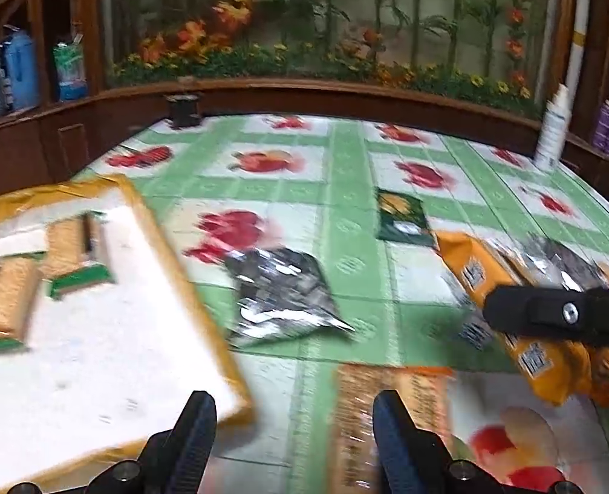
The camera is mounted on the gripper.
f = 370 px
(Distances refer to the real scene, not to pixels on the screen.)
**Question:** How much distance lies between the point at (x=124, y=106) and the point at (x=554, y=394), point to point? Tell me briefly.
**Answer:** Around 150.6 centimetres.

**Question:** Can you see the yellow-rimmed tray? True or false?
**Answer:** True.

**Question:** I want to know how far the point at (x=427, y=8) is from the point at (x=44, y=117). Tell me briefly.
**Answer:** roughly 148.6 centimetres

